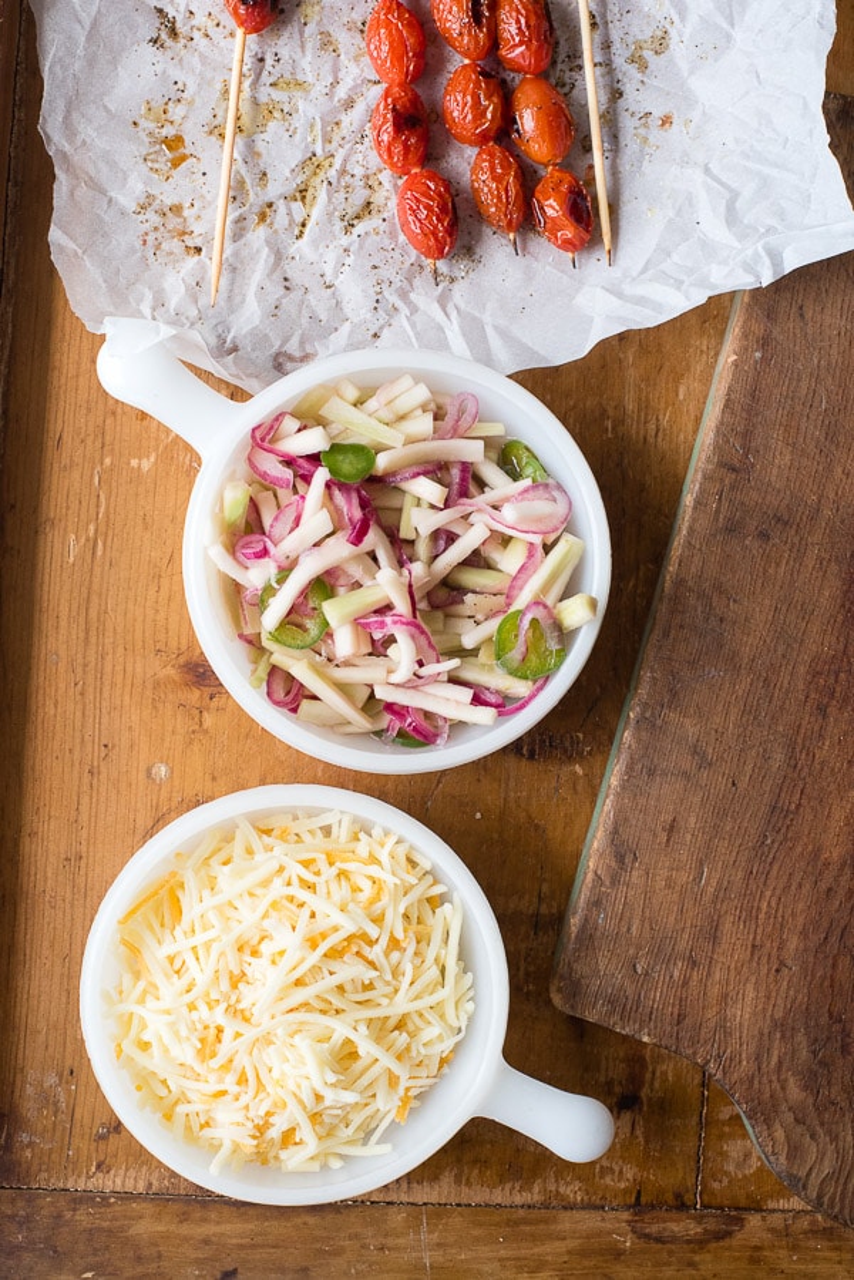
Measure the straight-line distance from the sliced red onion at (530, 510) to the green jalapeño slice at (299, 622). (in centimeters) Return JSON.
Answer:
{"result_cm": 7.4}
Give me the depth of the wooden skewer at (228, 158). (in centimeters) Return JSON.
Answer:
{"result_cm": 52.8}
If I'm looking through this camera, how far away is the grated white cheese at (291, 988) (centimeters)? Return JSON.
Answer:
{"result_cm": 49.8}
